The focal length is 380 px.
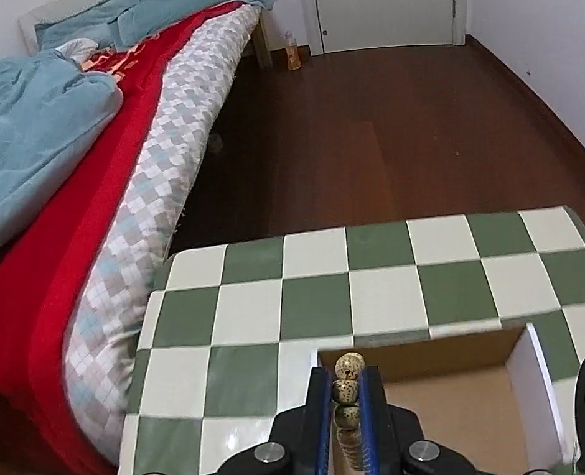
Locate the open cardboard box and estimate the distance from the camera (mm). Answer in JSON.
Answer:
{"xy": [464, 421], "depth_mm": 275}

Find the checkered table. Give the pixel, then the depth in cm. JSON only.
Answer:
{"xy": [402, 266], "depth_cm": 40.4}

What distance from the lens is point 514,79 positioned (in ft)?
4.808

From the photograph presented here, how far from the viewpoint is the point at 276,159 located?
4.520 ft

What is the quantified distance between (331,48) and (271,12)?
419mm

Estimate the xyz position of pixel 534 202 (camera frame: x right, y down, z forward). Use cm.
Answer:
(73.9, -12.5, 100.8)

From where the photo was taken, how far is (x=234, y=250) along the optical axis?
0.473m

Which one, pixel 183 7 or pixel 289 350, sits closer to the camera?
pixel 289 350

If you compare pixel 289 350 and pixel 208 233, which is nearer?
pixel 289 350

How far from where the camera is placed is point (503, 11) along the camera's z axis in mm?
1393

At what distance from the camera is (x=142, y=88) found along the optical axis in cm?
85.2

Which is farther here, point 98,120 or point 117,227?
point 98,120

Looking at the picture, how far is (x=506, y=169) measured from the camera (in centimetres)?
112.9

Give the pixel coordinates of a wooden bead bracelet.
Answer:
[347, 388]

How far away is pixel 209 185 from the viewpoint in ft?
4.419

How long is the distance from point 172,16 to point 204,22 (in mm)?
254

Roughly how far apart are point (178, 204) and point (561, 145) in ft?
4.465

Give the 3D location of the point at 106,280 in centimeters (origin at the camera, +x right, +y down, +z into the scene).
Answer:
(-24.9, 5.0, 46.5)

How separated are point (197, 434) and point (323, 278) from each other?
21.2 cm

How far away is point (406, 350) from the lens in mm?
279
